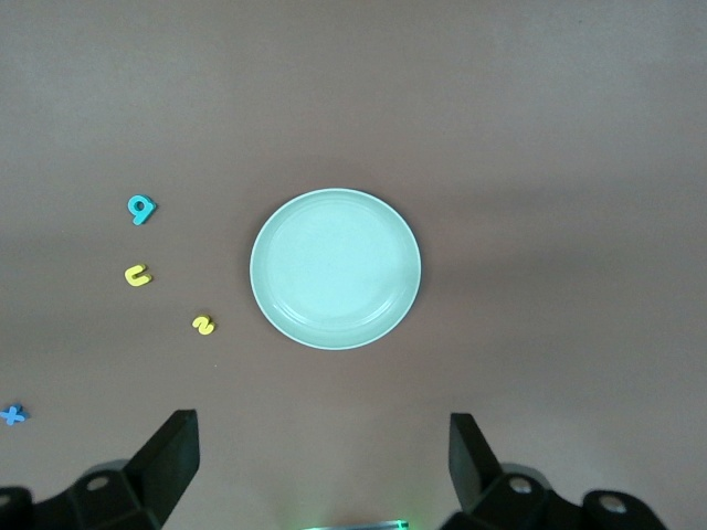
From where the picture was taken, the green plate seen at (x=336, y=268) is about 20.4 inches away.
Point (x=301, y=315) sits 21.0 inches from the camera.
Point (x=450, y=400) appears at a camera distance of 23.4 inches.
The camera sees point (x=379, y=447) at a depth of 24.1 inches.
